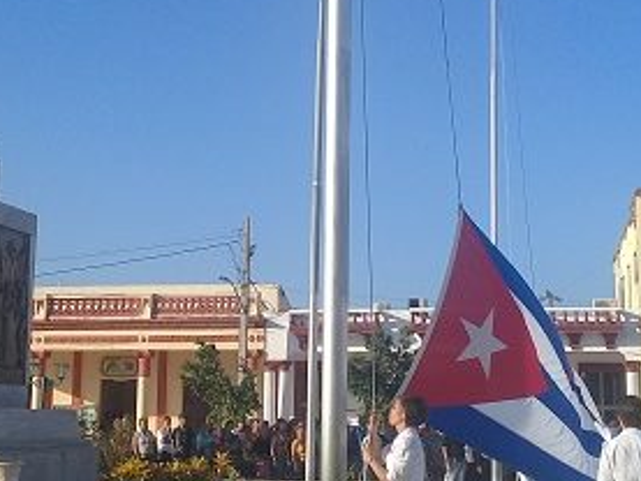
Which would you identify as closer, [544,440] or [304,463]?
[544,440]

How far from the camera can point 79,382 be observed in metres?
40.3

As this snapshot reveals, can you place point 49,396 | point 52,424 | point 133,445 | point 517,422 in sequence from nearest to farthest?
point 517,422 → point 52,424 → point 133,445 → point 49,396

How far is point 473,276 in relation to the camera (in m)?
9.11

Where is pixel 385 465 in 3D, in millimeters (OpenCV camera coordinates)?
(409, 1425, 7969)

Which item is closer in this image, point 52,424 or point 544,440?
point 544,440

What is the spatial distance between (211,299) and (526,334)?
1209 inches

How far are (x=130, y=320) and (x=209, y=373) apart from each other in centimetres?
444

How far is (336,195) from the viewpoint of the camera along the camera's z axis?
24.6 ft

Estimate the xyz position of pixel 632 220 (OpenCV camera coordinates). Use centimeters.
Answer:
(959, -61, 3851)

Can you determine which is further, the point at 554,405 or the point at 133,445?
the point at 133,445

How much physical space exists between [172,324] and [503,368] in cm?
3062

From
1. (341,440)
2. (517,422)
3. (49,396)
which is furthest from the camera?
(49,396)

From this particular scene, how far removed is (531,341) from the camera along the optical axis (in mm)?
9135

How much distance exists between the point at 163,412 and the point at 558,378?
31723 millimetres

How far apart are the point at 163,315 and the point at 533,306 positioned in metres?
30.5

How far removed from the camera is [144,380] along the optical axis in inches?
1544

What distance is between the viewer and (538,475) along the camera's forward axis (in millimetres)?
9030

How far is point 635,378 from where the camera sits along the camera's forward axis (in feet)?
117

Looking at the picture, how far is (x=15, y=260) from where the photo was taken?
14.3 meters

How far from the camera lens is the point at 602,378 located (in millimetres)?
36729

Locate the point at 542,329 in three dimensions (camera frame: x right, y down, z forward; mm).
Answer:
(1644, 658, 9306)

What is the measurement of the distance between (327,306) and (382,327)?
92.7 ft
